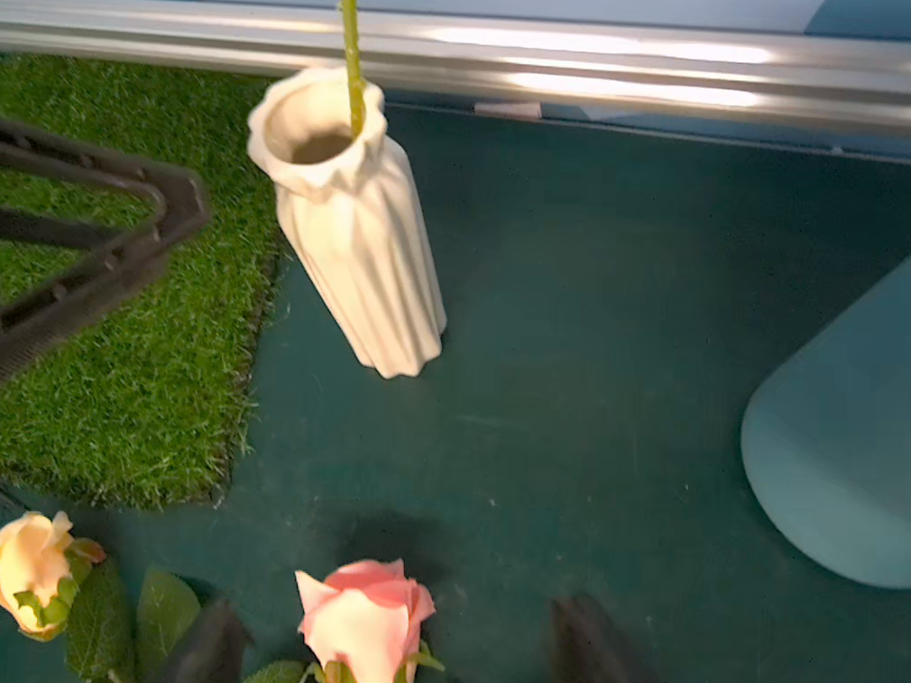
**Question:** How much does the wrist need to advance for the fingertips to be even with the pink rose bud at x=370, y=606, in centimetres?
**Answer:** Approximately 12.4 centimetres

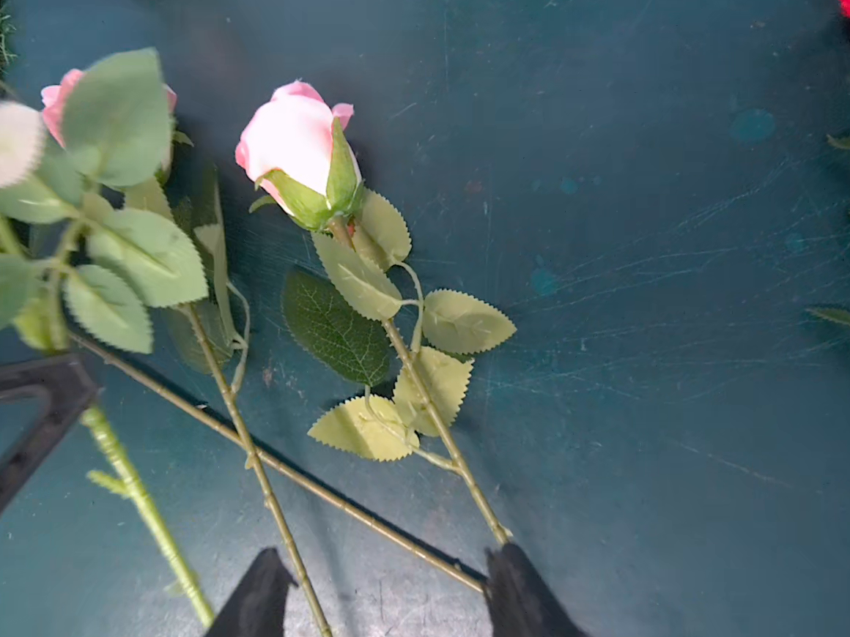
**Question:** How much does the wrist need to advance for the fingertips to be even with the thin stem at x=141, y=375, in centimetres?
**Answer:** Approximately 15.1 centimetres

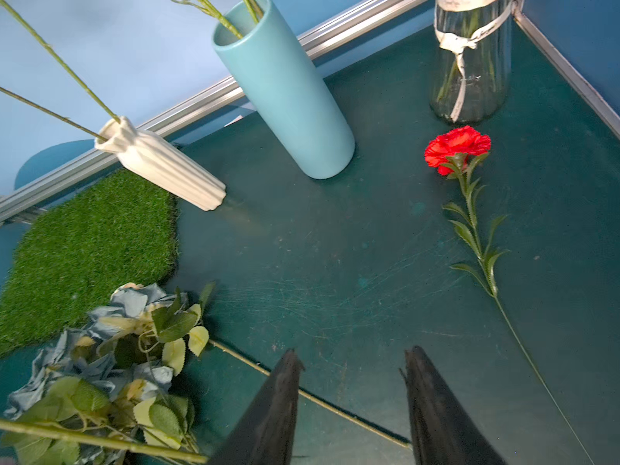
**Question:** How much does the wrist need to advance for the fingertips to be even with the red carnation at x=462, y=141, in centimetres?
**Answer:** Approximately 25.4 centimetres

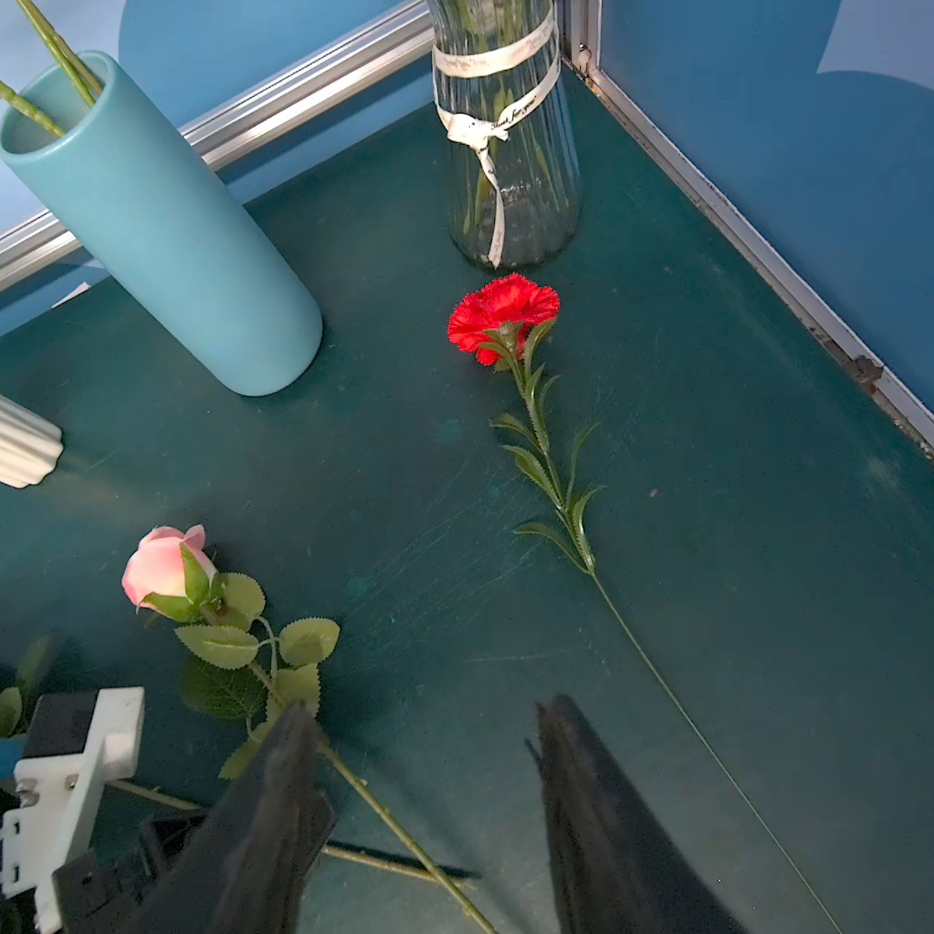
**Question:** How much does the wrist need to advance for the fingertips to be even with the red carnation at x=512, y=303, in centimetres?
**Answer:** Approximately 28.5 centimetres

